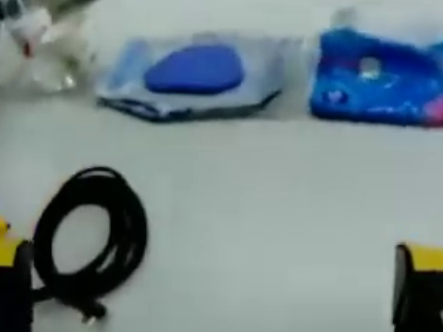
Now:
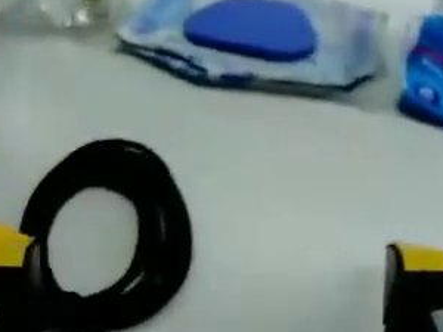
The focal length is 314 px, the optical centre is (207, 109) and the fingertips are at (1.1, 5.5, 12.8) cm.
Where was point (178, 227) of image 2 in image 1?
[138, 221]
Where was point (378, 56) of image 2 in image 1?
[285, 75]
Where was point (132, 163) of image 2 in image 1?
[104, 182]
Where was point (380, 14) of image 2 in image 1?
[296, 38]
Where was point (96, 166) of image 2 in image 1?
[81, 189]
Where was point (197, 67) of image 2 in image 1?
[152, 109]
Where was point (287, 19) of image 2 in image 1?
[221, 59]
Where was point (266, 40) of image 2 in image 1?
[205, 79]
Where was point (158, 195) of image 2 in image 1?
[124, 203]
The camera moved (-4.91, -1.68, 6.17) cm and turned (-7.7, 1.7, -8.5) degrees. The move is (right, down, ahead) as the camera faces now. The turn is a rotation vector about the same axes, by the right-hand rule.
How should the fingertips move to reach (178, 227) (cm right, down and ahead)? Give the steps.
In image 1: (138, 221)
Lens distortion: small
Corrected for the turn = (138, 221) rotated by (7.7, -1.7, 8.5) degrees = (118, 165)
Shift in y = 165 − 227 = -62 px
Pixels from centre = 165 − 109 = 56 px
Depth = (focal length × move down − pixels from centre × move ahead) ÷ shift = (314 × (-1.68) − 56 × 6.17) ÷ (-62) = (-527.52 − 345.52) ÷ (-62) = -873.04 ÷ (-62) = 14.1 cm
Right of the camera ≈ -1.4 cm
Down from the camera ≈ 5.6 cm
Offset = (right, down, depth) − fingertips = (-1.4, 5.6, 14.1) − (1.1, 5.5, 12.8) = (-2.5, 0.1, 1.3) cm
Between the fingers? maybe
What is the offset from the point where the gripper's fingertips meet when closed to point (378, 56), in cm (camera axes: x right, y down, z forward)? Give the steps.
In image 1: (285, 75)
Lens distortion: too large to triangulate
Estimated depth ≈ 17.9 cm
Right of the camera ≈ 11.0 cm
Down from the camera ≈ -3.4 cm
Offset = (right, down, depth) − fingertips = (11.0, -3.4, 17.9) − (1.1, 5.5, 12.8) = (9.9, -8.9, 5.1) cm
Between the fingers? no
